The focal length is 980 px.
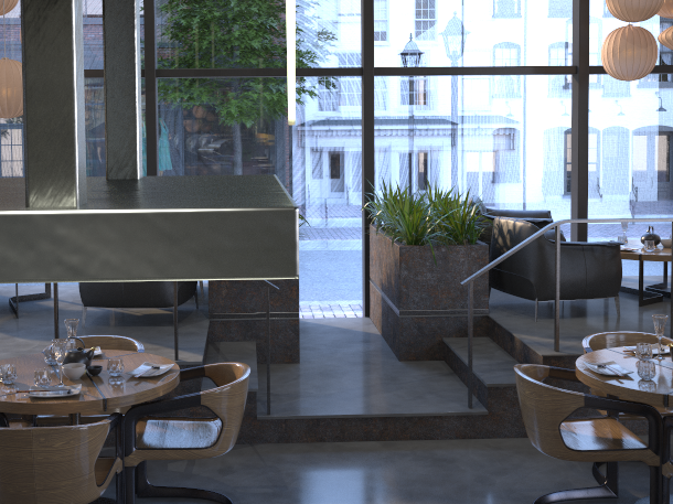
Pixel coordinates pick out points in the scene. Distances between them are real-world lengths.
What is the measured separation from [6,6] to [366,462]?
15.1ft

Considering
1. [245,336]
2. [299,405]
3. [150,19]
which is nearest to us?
[299,405]

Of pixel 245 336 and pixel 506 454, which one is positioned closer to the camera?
pixel 506 454

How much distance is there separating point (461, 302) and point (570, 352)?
1400 millimetres

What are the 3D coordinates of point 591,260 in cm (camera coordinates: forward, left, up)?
(744, -190, -6)

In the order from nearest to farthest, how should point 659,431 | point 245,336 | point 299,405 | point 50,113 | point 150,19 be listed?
point 50,113
point 659,431
point 299,405
point 245,336
point 150,19

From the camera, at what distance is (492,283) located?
8000 millimetres

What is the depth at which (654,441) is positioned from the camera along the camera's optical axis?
4822 mm

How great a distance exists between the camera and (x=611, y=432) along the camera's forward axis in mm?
5119

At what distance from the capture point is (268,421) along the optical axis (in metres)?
6.26

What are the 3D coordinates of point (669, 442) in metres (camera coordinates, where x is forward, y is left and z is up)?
(4.66, -1.53, -0.87)

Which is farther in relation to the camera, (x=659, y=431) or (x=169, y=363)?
(x=169, y=363)

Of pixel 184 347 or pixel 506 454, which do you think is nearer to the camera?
pixel 506 454

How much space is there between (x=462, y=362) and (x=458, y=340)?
0.57m

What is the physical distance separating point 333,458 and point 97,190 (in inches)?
215

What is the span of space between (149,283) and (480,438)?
2.56 meters

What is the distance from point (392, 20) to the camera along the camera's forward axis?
26.1 meters

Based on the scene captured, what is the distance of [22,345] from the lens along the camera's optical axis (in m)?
6.60

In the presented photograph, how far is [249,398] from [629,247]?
147 inches

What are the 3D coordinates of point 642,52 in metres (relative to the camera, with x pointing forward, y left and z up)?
(8.31, -2.58, 1.69)

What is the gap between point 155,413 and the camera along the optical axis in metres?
4.75

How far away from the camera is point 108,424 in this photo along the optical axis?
4.29m

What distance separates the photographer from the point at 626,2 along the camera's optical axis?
25.8 ft
